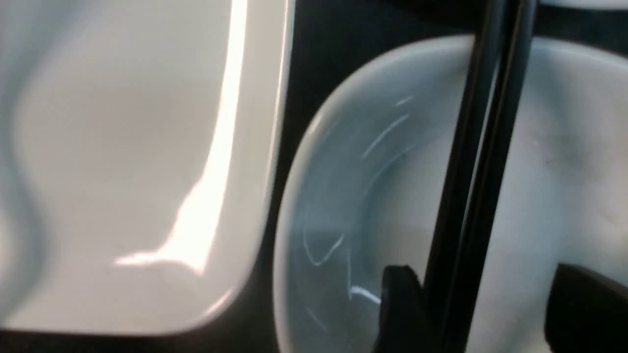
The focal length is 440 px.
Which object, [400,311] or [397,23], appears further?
[397,23]

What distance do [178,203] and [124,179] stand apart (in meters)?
0.020

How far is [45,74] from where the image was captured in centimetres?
14.4

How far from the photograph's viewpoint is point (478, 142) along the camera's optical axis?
131 millimetres

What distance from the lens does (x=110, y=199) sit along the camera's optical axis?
0.517ft

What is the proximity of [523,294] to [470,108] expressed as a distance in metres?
0.083

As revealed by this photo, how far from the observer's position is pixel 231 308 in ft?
0.547

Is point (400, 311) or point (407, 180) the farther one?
point (407, 180)

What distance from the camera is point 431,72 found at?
0.141 meters

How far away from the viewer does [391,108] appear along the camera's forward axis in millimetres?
145

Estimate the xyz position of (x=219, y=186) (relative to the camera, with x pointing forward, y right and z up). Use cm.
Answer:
(15.6, -3.6, -0.1)

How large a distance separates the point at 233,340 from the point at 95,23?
12.1 cm

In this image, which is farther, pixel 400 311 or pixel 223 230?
pixel 223 230

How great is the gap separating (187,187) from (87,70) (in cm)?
4.9

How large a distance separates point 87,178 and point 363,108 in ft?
0.322

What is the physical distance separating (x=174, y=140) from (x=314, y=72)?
53 millimetres

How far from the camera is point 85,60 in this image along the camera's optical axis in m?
0.143

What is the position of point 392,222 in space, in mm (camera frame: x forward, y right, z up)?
(162, 25, -14)

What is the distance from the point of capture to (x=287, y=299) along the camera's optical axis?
0.154m

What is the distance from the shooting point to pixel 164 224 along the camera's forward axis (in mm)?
159

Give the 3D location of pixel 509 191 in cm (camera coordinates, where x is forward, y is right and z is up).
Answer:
(16.2, 6.7, -0.2)
